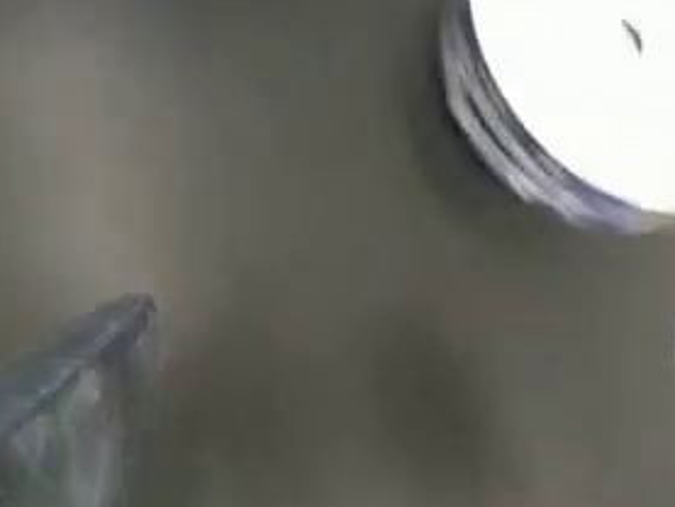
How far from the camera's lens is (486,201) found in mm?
192

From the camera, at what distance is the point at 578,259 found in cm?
19.3

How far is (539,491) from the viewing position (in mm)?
183

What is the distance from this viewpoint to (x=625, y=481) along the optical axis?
18.6cm

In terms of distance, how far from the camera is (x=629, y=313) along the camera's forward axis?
192 mm

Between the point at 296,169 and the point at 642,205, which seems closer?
the point at 642,205

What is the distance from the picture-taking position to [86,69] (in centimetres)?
18.6

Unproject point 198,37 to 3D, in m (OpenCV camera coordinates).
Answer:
(-0.033, -0.052, 0.190)

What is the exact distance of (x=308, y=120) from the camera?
0.624 ft

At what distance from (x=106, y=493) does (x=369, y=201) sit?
110mm

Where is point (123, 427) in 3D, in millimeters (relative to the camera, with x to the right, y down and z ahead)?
(-25, 20, 96)

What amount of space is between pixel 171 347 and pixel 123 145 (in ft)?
0.157

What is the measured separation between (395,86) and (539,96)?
46mm

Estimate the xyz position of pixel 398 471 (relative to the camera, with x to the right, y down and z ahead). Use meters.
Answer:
(0.014, 0.049, 0.180)

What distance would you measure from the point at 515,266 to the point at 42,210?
11.0cm

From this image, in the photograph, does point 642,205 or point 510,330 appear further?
point 510,330

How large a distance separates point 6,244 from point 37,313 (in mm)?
17

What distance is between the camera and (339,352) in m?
0.183

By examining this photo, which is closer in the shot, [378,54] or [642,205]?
[642,205]

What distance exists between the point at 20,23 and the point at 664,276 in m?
0.167

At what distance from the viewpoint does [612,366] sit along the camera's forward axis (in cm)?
19.0
